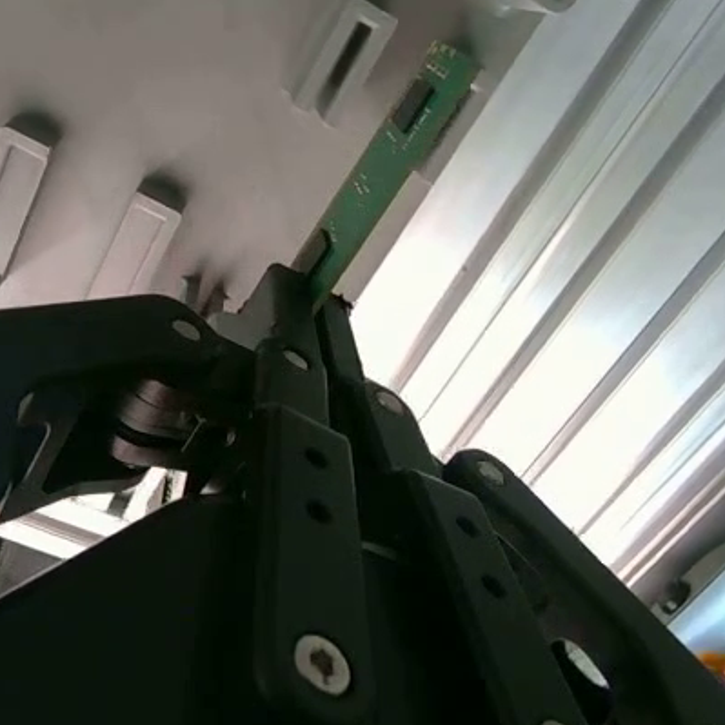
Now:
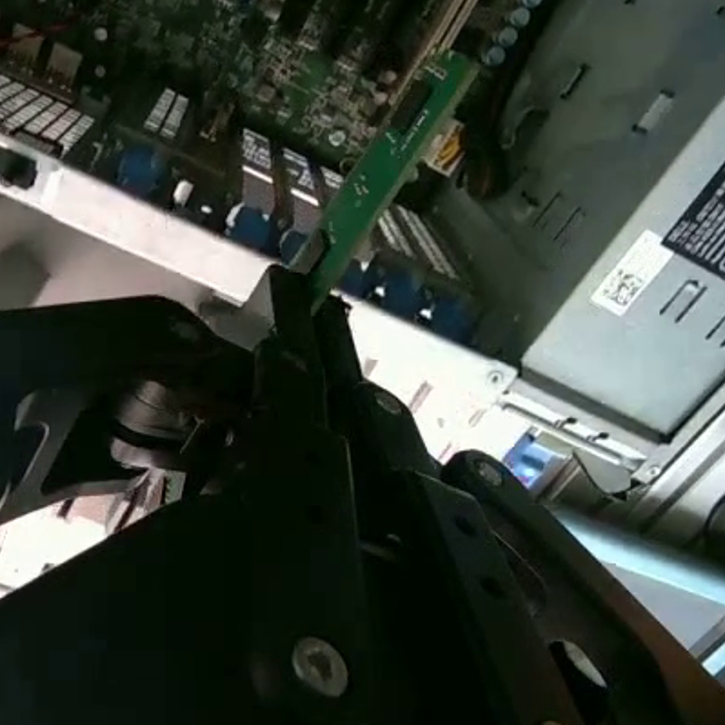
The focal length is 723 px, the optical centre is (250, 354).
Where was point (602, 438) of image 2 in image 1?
out of view
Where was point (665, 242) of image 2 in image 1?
out of view
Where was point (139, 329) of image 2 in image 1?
on the gripper
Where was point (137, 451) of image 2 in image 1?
moved
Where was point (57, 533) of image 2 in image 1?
hidden
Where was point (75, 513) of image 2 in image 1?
hidden
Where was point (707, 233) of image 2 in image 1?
out of view
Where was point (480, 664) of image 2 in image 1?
on the gripper
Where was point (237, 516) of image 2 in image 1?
on the gripper
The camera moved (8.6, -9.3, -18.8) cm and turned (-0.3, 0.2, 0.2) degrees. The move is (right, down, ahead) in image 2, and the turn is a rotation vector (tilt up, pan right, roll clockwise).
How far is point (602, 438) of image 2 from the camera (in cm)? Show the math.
Same point in image 1: out of view, so can't triangulate
Estimated depth ≈ 25.1 cm
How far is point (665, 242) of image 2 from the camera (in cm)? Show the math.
Same point in image 1: out of view, so can't triangulate
Estimated depth ≈ 21.9 cm
